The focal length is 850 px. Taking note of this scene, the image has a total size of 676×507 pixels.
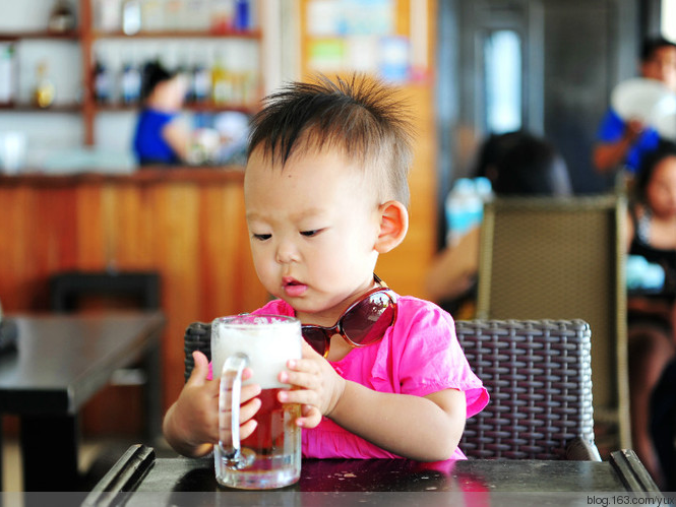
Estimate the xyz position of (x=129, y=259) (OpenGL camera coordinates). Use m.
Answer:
(-0.98, -0.03, -4.01)

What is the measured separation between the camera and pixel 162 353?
4.02 metres

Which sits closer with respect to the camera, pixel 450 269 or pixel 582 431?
pixel 582 431

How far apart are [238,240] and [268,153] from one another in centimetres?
318

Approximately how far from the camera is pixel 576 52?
583 centimetres

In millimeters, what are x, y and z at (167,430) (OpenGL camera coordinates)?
(-168, -174, -836)

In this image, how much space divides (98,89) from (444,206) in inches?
99.0

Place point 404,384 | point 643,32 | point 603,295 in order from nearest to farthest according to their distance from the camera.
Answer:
point 404,384, point 603,295, point 643,32

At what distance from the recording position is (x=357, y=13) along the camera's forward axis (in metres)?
5.91

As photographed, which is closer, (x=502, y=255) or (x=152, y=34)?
(x=502, y=255)

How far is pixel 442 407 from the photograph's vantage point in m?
0.85

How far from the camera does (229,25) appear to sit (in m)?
5.81

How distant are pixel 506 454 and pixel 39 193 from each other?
10.8 feet

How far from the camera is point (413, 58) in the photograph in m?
5.89

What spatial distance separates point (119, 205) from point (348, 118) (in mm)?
3274

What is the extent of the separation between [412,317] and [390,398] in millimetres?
124

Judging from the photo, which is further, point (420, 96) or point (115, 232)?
point (420, 96)

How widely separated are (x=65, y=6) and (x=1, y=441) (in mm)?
4615

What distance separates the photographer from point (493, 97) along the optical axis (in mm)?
5879

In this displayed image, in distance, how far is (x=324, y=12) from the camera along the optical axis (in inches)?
234

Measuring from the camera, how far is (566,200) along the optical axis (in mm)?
2276

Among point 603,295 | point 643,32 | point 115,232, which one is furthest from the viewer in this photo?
point 643,32

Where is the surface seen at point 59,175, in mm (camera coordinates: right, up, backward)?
(-1291, 363, -3958)
